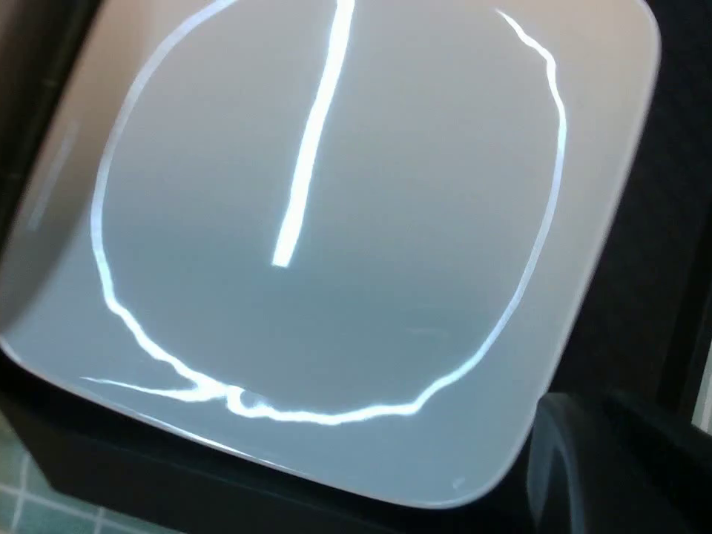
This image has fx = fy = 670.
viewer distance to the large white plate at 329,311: 11.5 in
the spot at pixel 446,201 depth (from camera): 11.6 in
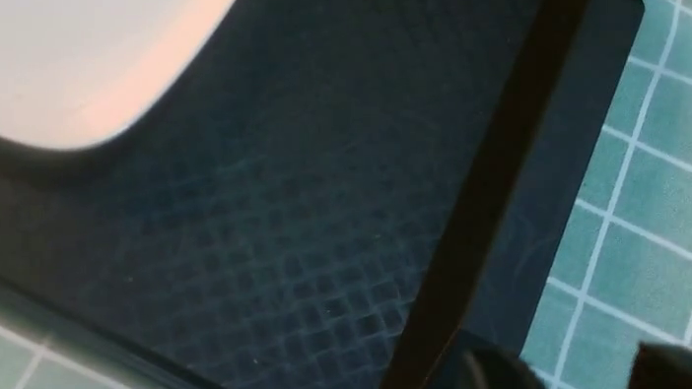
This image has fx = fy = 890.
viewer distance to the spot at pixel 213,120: 14.9 in
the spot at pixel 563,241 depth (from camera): 15.9 in
